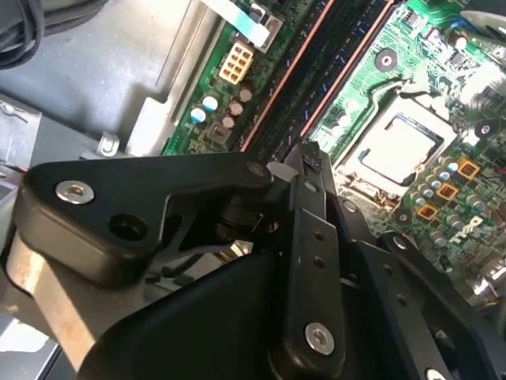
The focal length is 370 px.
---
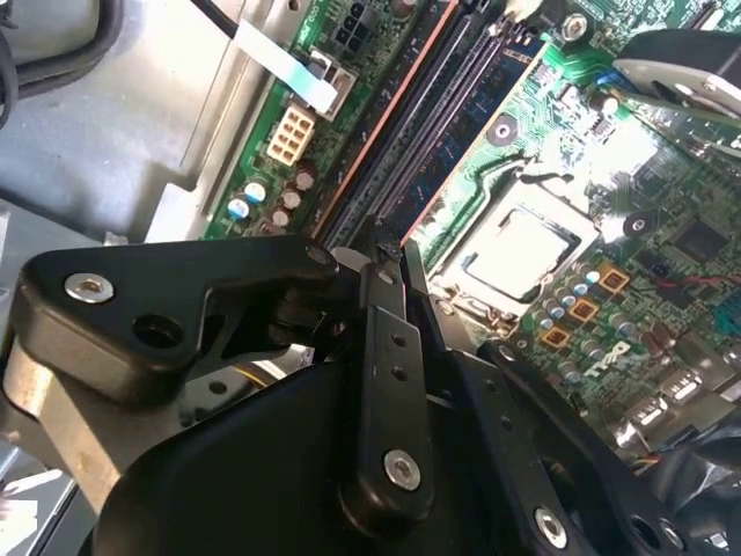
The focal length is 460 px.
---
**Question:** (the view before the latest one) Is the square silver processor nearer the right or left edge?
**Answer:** Right.

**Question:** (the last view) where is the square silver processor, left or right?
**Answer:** Right.

